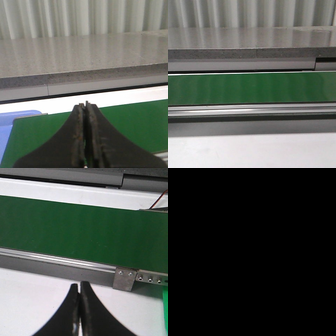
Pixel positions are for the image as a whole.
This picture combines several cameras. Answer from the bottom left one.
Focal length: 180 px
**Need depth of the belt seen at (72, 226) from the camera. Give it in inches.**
About 13.6 inches.

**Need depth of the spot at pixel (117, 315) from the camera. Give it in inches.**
About 12.2 inches.

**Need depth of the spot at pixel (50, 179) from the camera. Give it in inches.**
About 21.0 inches.

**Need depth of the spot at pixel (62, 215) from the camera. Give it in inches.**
About 14.2 inches.

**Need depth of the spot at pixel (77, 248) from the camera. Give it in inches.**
About 12.4 inches.

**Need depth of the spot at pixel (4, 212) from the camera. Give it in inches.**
About 14.8 inches.

